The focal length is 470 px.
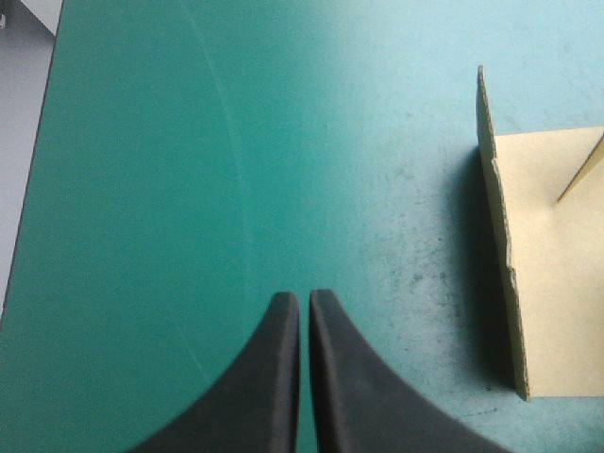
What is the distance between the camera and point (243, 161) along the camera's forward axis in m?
0.36

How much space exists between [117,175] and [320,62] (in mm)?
185

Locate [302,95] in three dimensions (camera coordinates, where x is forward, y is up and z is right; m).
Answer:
(0.369, 0.085, 0.003)

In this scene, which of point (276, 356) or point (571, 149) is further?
point (571, 149)

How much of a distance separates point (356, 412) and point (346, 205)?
275 mm

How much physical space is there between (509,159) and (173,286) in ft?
0.84

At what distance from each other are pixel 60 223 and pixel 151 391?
148 millimetres

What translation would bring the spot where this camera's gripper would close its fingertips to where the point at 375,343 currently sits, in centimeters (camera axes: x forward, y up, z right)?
(19.0, -6.2, 4.9)

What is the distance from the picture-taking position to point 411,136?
346 millimetres

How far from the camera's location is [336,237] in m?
0.33

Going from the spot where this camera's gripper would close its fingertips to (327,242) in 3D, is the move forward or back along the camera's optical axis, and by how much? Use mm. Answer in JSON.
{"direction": "forward", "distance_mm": 213}

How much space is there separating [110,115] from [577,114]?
14.04 inches

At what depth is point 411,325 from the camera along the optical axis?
12.24 inches

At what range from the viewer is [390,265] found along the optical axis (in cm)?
32.4

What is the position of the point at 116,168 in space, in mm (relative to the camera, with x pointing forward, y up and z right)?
(373, 28, -144)

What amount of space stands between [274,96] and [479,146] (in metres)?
0.16

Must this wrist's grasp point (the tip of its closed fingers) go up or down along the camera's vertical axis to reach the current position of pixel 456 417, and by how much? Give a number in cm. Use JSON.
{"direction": "down", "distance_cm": 10.2}

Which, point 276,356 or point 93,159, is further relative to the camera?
point 93,159

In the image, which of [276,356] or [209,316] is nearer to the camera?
[276,356]

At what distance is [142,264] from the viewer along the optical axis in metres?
0.35

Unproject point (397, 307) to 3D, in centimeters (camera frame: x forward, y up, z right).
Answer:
(31.5, -7.0, 6.7)

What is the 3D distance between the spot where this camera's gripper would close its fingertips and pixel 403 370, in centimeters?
20.8

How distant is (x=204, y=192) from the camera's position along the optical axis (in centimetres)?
35.6

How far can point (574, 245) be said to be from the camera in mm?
309

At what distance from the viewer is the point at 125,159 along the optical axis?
37.4 centimetres
